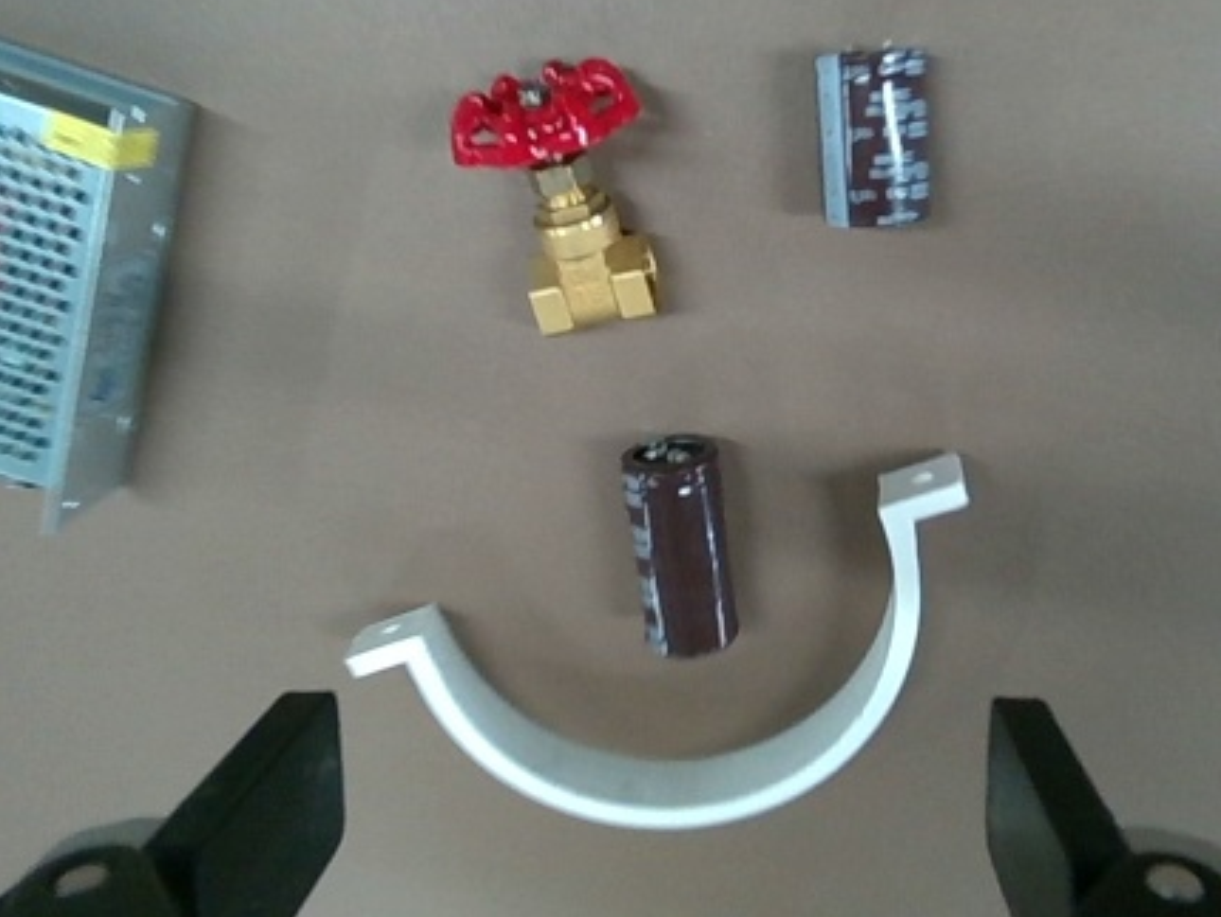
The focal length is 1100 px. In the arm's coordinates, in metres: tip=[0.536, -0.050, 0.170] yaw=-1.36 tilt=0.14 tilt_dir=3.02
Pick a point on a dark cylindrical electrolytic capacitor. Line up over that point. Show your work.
Dark cylindrical electrolytic capacitor: pixel (671, 472)
Where the gripper would land: (725, 414)
Gap right in the picture ≈ -0.015 m
Gap up in the picture ≈ -0.009 m
Picture right, in the arm's axes = (cos(yaw), sin(yaw)) = (cos(-1.36), sin(-1.36)) = (0.209, -0.978)
Picture up, in the arm's axes = (-sin(yaw), cos(yaw)) = (0.978, 0.209)
Move = gap right * picture right + gap up * picture up = -0.015 * (0.209, -0.978) + (-0.009) * (0.978, 0.209) = (-0.012, 0.013) m
Goal = tip + move = (0.536, -0.050) + (-0.012, 0.013) = (0.524, -0.037) m
Length of the move = sqrt((-0.012)^2 + 0.013^2) = 0.018 m
Lined up to begin with (within 0.02 m)? 0.018 < 0.02, so yes
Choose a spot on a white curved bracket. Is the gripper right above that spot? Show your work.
White curved bracket: pixel (600, 784)
Where the gripper would land: (725, 414)
Gap right in the picture ≈ -0.044 m
Gap up in the picture ≈ -0.124 m
Picture right, in the arm's axes = (cos(yaw), sin(yaw)) = (cos(-1.36), sin(-1.36)) = (0.209, -0.978)
Picture up, in the arm's axes = (-sin(yaw), cos(yaw)) = (0.978, 0.209)
Move = gap right * picture right + gap up * picture up = -0.044 * (0.209, -0.978) + (-0.124) * (0.978, 0.209) = (-0.130, 0.017) m
Goal = tip + move = (0.536, -0.050) + (-0.130, 0.017) = (0.406, -0.033) m
Length of the move = sqrt((-0.130)^2 + 0.017^2) = 0.131 m
Lined up (within 0.02 m)? 0.131 >= 0.02, so no
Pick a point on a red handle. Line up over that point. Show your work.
Red handle: pixel (518, 123)
Where the gripper would land: (725, 414)
Gap right in the picture ≈ -0.049 m
Gap up in the picture ≈ 0.091 m
Picture right, in the arm's axes = (cos(yaw), sin(yaw)) = (cos(-1.36), sin(-1.36)) = (0.209, -0.978)
Picture up, in the arm's axes = (-sin(yaw), cos(yaw)) = (0.978, 0.209)
Move = gap right * picture right + gap up * picture up = -0.049 * (0.209, -0.978) + 0.091 * (0.978, 0.209) = (0.079, 0.067) m
Goal = tip + move = (0.536, -0.050) + (0.079, 0.067) = (0.615, 0.017) m
Length of the move = sqrt(0.079^2 + 0.067^2) = 0.104 m
Lined up to begin with (within 0.02 m)? 0.104 >= 0.02, so no
